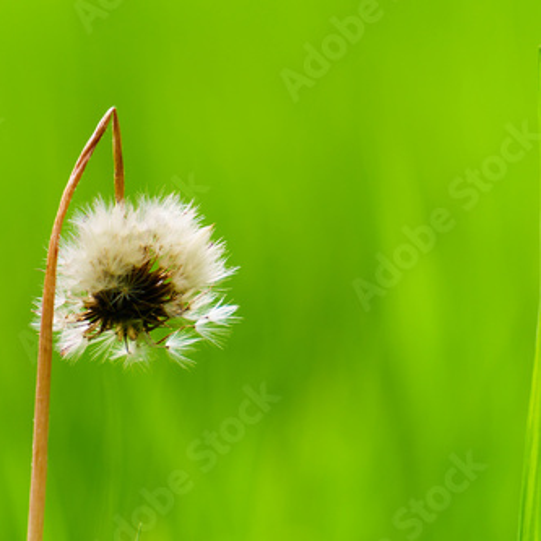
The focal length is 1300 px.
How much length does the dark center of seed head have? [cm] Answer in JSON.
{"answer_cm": 1.9}
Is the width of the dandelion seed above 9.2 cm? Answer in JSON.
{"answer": false}
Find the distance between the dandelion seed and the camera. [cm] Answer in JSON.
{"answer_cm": 24.6}
